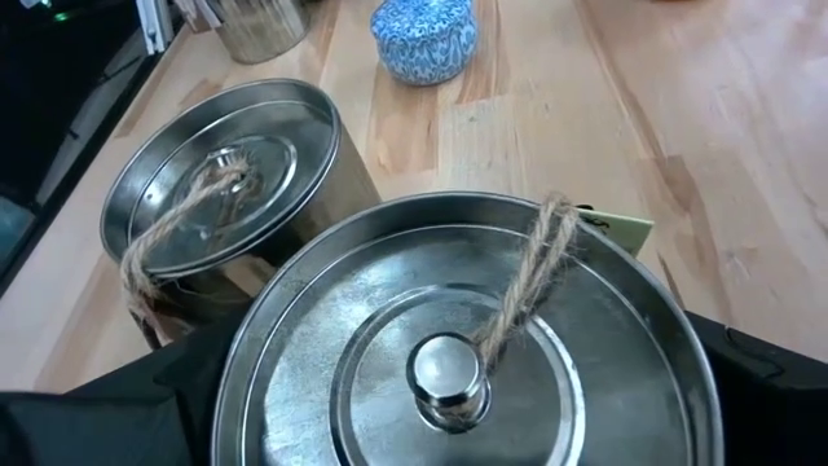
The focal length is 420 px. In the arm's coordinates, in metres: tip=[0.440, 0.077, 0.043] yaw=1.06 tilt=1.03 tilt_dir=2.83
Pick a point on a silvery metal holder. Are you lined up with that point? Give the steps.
Silvery metal holder: pixel (453, 350)
Where the gripper would land, going straight down: (453, 302)
Gap right in the image ≈ 0.005 m
Gap up in the image ≈ -0.023 m
Image right, in the arm's axes = (cos(yaw), sin(yaw)) = (cos(1.06), sin(1.06)) = (0.489, 0.872)
Image up, in the arm's axes = (-sin(yaw), cos(yaw)) = (-0.872, 0.489)
Move = gap right × image right + gap up × image up = 0.005 × (0.489, 0.872) + (-0.023) × (-0.872, 0.489) = (0.023, -0.007) m
Goal = tip + move = (0.440, 0.077) + (0.023, -0.007) = (0.463, 0.070) m
Length of the move = √(0.023² + (-0.007)²) = 0.024 m
Lined up (within 0.02 m)? 0.024 ≥ 0.02, so no
